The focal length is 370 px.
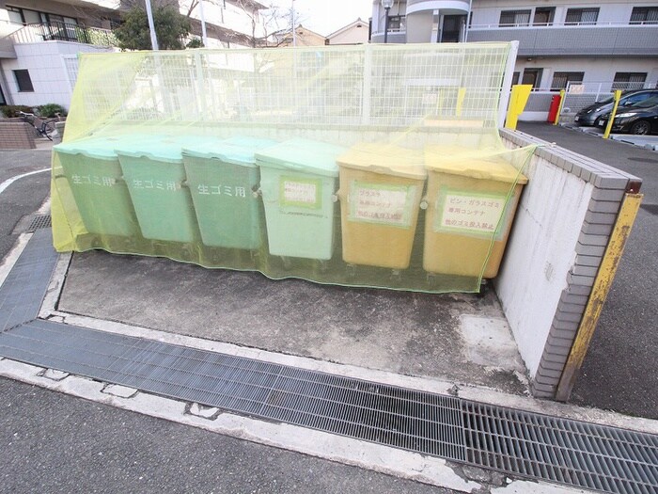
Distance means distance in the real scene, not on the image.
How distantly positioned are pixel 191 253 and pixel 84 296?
3.43 ft

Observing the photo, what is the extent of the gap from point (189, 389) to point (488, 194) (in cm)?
261

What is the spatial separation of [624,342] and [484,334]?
1.03m

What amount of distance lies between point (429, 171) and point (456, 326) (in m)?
1.28

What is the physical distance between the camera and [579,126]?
15680mm

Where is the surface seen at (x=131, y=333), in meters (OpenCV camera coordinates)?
(-1.61, 0.70, 3.02)

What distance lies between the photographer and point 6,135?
10.8m

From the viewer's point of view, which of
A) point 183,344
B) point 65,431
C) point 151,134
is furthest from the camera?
point 151,134

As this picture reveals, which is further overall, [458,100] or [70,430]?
[458,100]

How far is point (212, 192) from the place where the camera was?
354 centimetres

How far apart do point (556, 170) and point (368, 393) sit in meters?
1.92

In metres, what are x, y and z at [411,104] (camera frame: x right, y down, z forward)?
(0.84, -1.45, 3.79)

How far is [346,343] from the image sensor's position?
288 cm

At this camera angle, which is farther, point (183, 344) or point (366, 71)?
point (366, 71)

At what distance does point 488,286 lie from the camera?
3594 millimetres

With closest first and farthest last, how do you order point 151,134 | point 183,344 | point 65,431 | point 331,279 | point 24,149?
point 65,431
point 183,344
point 331,279
point 151,134
point 24,149

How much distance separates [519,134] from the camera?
3.60 metres

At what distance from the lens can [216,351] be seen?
111 inches

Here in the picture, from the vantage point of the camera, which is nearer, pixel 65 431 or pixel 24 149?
pixel 65 431

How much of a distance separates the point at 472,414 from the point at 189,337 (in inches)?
84.0

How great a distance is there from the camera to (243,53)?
164 inches

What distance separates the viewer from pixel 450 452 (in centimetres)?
206

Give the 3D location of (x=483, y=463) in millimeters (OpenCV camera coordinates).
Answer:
(832, 1163, 1999)
